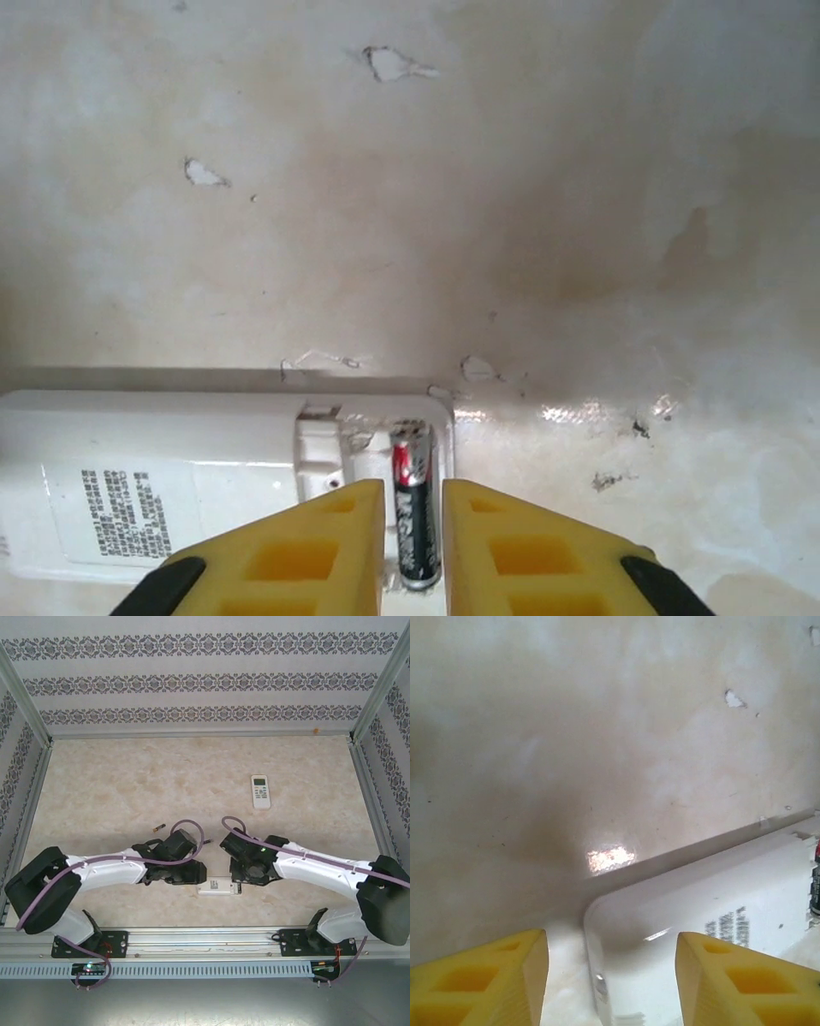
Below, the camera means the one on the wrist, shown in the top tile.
How far are the fingers' ends from the dark battery at (410,454)? roughly 2.5 centimetres
